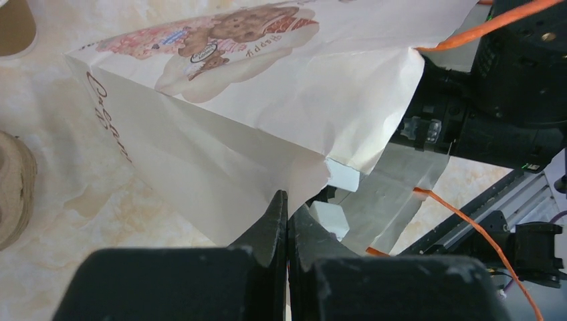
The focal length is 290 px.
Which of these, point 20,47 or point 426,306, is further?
point 20,47

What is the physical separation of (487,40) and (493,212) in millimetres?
566

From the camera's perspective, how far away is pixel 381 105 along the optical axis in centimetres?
10.8

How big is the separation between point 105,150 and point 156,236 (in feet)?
0.361

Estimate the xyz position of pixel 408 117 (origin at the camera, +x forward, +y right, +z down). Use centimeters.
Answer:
(18.8, 7.9, -2.8)

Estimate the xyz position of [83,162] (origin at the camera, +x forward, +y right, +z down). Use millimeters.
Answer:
(303, -216, 2)

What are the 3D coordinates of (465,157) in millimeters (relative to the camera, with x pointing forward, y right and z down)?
(188, 116, -2)

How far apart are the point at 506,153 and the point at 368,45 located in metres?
0.119

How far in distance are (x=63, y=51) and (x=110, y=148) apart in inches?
4.61

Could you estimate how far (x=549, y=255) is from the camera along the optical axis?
0.402 metres

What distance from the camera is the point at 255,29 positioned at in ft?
0.534

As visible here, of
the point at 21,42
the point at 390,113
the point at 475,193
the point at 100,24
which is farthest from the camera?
the point at 475,193

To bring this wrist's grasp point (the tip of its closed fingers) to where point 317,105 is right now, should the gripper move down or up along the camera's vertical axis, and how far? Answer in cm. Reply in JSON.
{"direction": "up", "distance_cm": 4.1}

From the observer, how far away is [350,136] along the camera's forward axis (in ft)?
0.359

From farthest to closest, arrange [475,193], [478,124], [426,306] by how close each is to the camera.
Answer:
[475,193]
[478,124]
[426,306]

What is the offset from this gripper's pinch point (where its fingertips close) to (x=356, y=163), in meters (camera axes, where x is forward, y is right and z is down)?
(-0.041, 0.025, -0.018)

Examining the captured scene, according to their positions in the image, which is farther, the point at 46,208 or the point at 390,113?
the point at 46,208

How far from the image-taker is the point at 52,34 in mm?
309

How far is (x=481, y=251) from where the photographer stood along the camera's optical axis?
0.503 m

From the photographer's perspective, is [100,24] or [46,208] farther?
[100,24]

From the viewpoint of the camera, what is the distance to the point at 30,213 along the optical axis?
239 millimetres

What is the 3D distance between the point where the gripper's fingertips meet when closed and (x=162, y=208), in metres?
0.232

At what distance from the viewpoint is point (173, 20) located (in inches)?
14.44

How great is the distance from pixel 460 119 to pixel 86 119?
35.1cm

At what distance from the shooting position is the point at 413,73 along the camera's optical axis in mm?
109

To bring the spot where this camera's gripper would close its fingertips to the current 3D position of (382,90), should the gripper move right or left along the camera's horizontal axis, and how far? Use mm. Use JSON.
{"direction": "right", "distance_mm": 36}

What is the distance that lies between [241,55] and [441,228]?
0.503 m
